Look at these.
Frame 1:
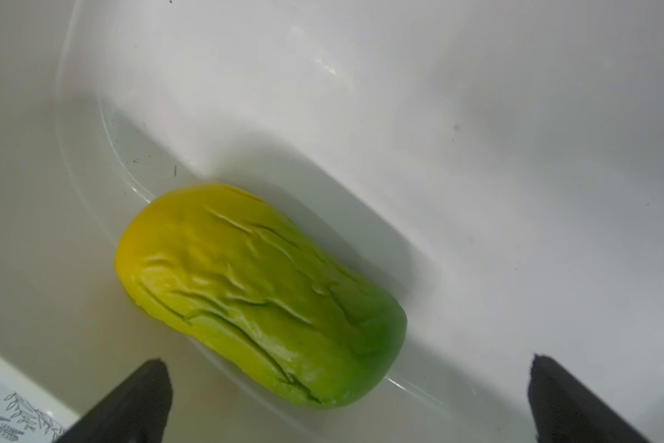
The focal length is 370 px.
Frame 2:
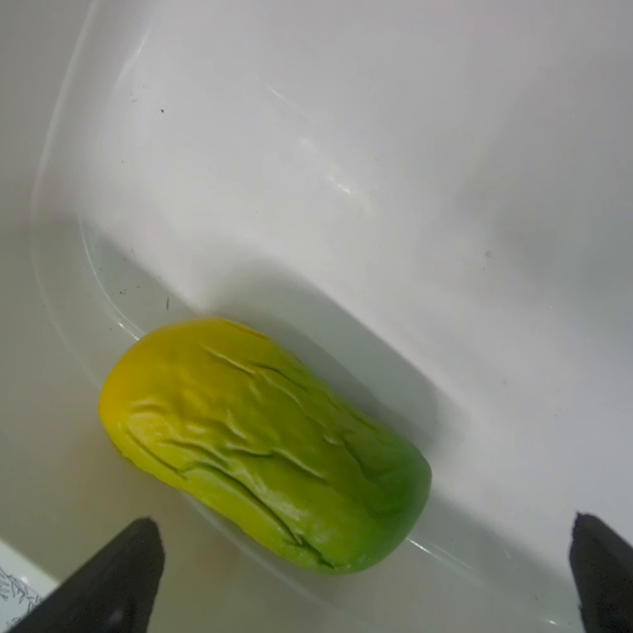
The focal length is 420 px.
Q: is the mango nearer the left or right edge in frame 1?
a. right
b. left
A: b
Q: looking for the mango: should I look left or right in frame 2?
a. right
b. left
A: b
